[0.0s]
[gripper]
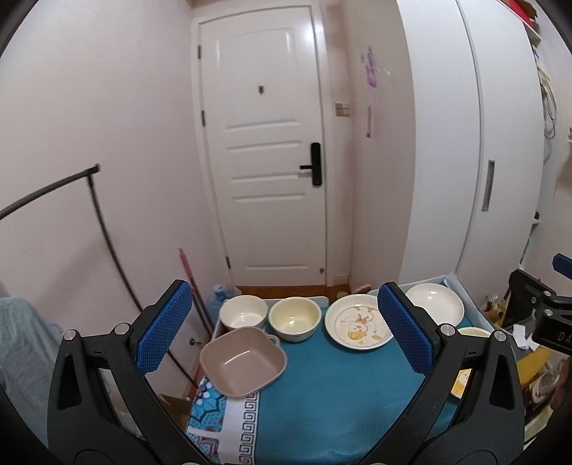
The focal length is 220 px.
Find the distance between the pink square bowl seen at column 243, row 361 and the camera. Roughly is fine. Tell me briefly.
Close to 43 centimeters.

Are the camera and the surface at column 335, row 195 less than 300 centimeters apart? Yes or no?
Yes

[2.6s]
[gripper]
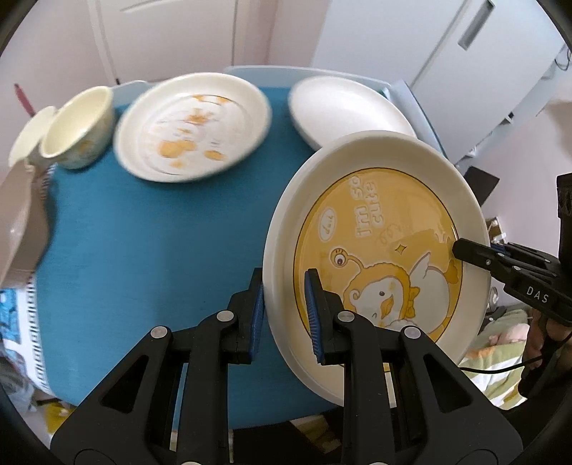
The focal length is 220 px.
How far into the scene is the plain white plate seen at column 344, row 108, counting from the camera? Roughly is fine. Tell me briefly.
29 centimeters from the camera.

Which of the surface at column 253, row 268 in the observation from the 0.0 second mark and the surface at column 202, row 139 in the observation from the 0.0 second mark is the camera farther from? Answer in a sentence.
The surface at column 253, row 268 in the observation from the 0.0 second mark is deeper.

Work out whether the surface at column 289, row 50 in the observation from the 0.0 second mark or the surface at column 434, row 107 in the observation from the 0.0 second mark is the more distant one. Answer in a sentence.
The surface at column 289, row 50 in the observation from the 0.0 second mark is further.

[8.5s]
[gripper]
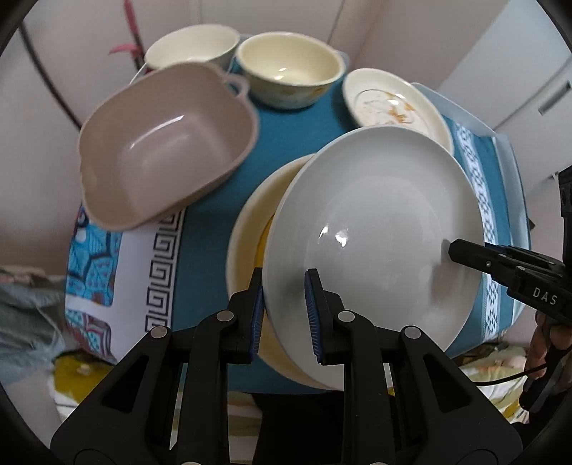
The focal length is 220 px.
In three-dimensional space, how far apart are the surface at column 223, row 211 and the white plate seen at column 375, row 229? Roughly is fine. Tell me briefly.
About 14 centimeters, straight-line.

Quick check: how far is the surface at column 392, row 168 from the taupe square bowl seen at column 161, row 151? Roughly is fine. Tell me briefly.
~23 centimeters

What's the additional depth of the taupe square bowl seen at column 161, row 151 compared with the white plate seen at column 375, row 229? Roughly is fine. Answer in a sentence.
The taupe square bowl seen at column 161, row 151 is farther by 7 centimeters.

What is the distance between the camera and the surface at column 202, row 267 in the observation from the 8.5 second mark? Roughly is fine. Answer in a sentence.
The camera is 19 centimeters from the surface at column 202, row 267 in the observation from the 8.5 second mark.

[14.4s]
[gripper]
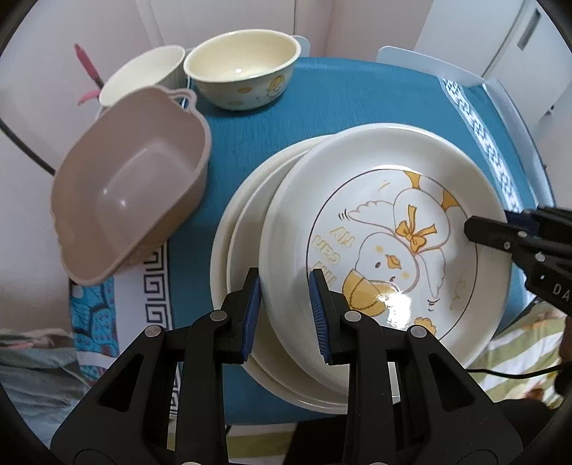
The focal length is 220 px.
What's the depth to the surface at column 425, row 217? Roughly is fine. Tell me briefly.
That's 15 centimeters.

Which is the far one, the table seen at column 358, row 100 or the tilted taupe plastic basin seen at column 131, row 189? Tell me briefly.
That would be the table.

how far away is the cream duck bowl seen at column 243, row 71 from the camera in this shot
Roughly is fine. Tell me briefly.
Its depth is about 23 centimeters.

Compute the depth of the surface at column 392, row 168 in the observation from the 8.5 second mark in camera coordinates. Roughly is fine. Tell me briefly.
I'd say 14 centimeters.

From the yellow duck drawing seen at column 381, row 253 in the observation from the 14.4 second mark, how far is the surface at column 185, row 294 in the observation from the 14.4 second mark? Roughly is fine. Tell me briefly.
Roughly 15 centimeters in a straight line.

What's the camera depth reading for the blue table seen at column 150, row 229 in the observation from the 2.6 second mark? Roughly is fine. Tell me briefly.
Roughly 19 centimeters.

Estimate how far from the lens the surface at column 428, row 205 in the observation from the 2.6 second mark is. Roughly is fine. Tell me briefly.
About 16 centimeters from the camera.

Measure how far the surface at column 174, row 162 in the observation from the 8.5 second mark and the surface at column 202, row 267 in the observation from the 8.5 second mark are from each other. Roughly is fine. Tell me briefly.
It comes to 12 centimeters.

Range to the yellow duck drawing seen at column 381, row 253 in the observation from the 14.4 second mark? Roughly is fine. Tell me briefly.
Estimated at 15 centimeters.

